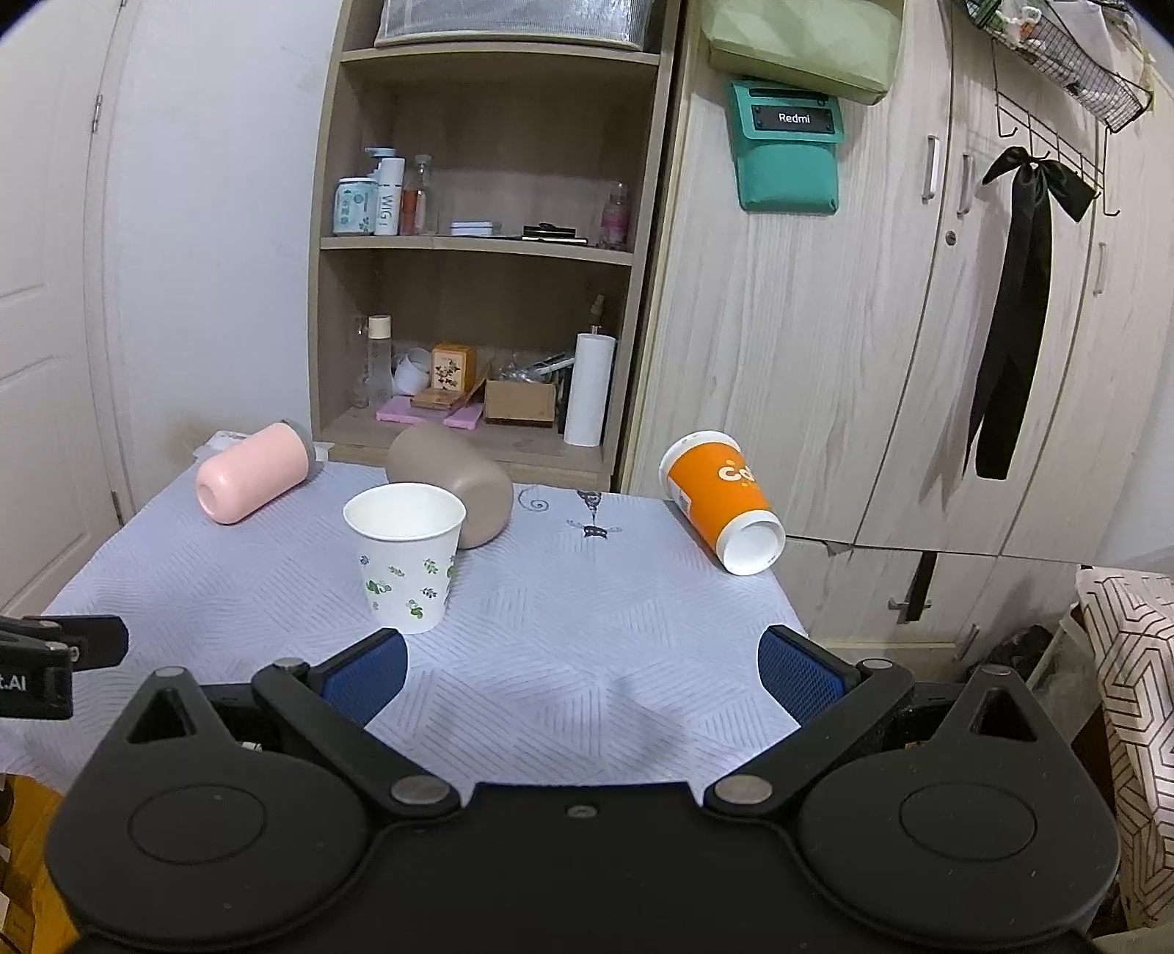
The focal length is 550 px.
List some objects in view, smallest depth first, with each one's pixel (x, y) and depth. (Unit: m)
white paper cup: [407, 533]; 0.335 m
pink cup: [231, 484]; 0.377 m
beige cup: [432, 453]; 0.414 m
orange paper cup: [707, 474]; 0.473 m
teal pouch: [784, 140]; 0.500 m
white spray bottle: [388, 174]; 0.654 m
clear bottle: [418, 209]; 0.727 m
white paper towel roll: [588, 395]; 0.822 m
clear bottle: [614, 224]; 0.858 m
clear bottle: [357, 345]; 0.865 m
cardboard box: [505, 401]; 0.873 m
clear bottle: [380, 369]; 0.893 m
cardboard box: [453, 366]; 0.923 m

